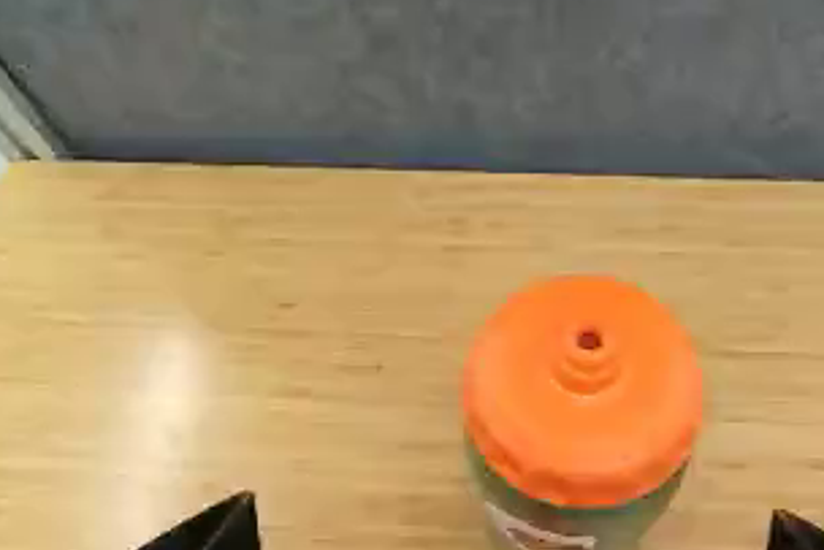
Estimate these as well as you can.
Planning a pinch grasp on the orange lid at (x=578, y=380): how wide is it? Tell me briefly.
The orange lid at (x=578, y=380) is roughly 7 centimeters across.
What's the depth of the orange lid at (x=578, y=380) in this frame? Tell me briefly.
Along the camera's viewing axis, the orange lid at (x=578, y=380) is 17 centimeters out.
